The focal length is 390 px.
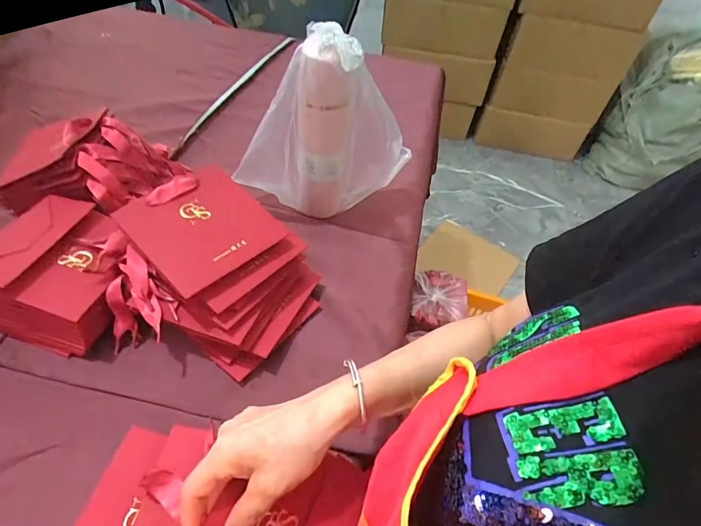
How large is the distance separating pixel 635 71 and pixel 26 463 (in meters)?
2.861

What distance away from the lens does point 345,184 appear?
61.4 cm

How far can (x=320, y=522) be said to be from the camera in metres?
0.311

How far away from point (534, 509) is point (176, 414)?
0.384 metres

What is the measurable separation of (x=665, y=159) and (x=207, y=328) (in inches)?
109.70

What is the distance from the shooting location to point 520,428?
17.2 cm

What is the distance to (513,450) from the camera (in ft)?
0.554

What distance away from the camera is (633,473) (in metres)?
0.149

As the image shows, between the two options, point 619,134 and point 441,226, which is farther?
point 619,134

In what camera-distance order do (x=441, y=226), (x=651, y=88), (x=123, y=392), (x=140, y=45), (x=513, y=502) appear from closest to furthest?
1. (x=513, y=502)
2. (x=123, y=392)
3. (x=140, y=45)
4. (x=441, y=226)
5. (x=651, y=88)

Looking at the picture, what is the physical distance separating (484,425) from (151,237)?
1.221ft

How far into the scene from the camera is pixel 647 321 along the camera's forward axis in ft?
0.509

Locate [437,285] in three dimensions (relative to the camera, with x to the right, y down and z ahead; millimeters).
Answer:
(234, 62, 1062)

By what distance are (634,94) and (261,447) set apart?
274.3 centimetres

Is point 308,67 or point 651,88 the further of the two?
point 651,88

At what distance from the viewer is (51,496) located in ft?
1.234

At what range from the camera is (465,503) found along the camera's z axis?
0.553 ft

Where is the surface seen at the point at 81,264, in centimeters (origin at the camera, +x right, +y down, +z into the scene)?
(-30.8, 0.2, 45.2)

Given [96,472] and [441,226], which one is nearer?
[96,472]

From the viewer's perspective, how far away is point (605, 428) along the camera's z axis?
160mm

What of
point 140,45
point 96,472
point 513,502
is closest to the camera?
point 513,502

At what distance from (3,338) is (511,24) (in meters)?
2.376

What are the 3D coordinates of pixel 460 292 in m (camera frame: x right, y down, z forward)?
(0.294, 0.079, 1.048)
